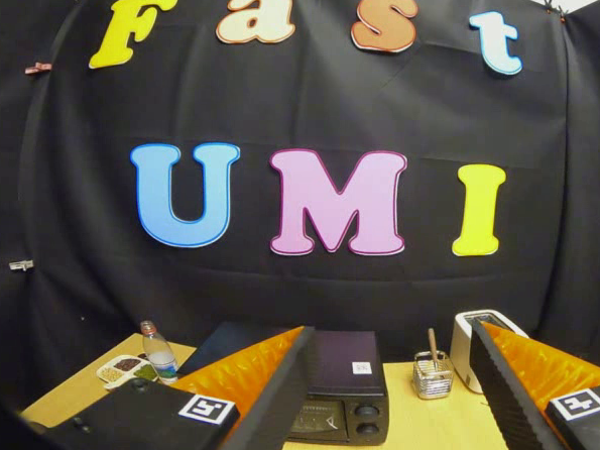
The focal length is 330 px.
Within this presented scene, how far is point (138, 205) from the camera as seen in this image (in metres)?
0.89

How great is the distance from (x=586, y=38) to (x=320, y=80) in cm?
103.8

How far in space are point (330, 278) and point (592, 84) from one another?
1.18 metres

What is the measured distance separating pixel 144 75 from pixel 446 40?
0.96m

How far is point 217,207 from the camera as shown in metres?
0.88

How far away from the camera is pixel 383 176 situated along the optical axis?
2.735 ft

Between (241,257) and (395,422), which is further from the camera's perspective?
(241,257)

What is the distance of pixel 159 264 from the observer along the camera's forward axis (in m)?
0.91

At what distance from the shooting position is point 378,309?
89.0 cm

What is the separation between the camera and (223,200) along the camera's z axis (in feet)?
2.86

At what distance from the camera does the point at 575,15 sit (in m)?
0.65

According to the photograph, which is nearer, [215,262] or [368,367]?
[368,367]

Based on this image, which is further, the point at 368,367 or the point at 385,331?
the point at 385,331

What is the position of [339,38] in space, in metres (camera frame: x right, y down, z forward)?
(0.078, -0.608, 0.789)

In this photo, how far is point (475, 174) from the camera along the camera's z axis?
81.9 cm

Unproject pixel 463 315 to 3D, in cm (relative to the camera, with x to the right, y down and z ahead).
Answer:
(41.7, 29.7, 76.9)

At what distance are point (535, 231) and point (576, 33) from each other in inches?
36.95
